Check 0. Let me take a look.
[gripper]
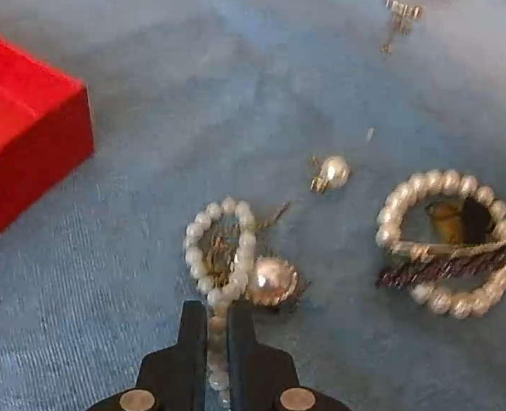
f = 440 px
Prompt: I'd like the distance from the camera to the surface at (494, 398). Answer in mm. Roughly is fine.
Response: 130 millimetres

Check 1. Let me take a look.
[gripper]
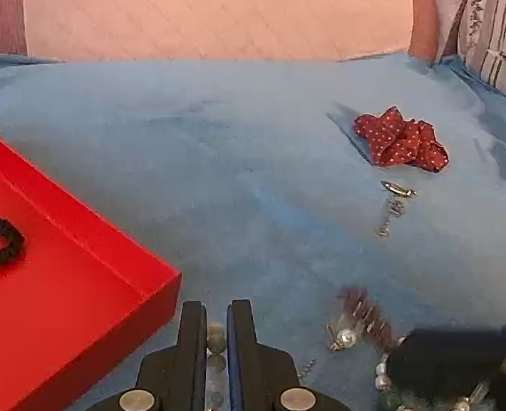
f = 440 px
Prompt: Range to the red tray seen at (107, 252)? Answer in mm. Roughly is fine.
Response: 246 millimetres

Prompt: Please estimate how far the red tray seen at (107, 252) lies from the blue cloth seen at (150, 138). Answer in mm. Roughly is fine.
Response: 155 millimetres

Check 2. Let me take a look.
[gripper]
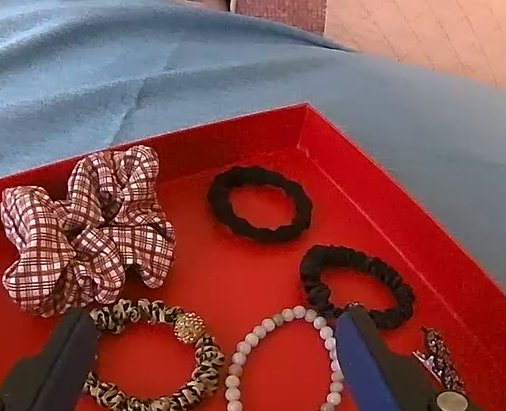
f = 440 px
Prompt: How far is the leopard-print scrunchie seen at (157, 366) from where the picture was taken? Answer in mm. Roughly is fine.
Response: 174 millimetres

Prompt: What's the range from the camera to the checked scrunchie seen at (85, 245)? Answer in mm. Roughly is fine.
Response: 179 millimetres

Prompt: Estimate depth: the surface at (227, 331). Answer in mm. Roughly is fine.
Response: 193 millimetres

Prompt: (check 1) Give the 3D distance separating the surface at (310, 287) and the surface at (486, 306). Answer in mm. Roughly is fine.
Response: 142 millimetres

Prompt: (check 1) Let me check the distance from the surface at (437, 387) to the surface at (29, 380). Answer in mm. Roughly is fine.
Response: 182 millimetres

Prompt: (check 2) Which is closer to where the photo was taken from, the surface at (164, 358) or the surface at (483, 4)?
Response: the surface at (164, 358)

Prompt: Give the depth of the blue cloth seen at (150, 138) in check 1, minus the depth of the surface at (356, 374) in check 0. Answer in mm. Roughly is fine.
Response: 241 millimetres

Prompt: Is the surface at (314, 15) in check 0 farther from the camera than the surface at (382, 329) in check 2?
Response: yes

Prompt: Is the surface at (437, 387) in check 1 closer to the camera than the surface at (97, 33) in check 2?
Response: yes

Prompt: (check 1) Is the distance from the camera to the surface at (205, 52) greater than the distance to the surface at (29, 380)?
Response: yes

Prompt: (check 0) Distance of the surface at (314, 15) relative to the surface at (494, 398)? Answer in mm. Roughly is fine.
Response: 238 millimetres

